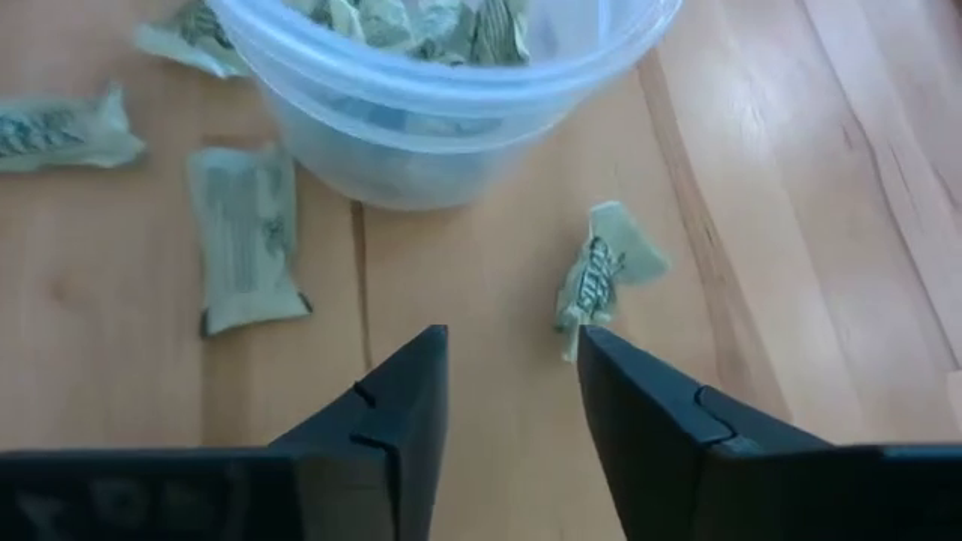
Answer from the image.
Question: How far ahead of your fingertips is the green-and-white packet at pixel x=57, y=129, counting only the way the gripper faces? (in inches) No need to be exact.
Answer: About 2 inches.

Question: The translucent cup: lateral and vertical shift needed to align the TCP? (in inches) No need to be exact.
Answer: Left by 1 inch / up by 2 inches.

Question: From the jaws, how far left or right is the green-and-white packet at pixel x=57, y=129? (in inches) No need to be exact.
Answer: Left by 5 inches.

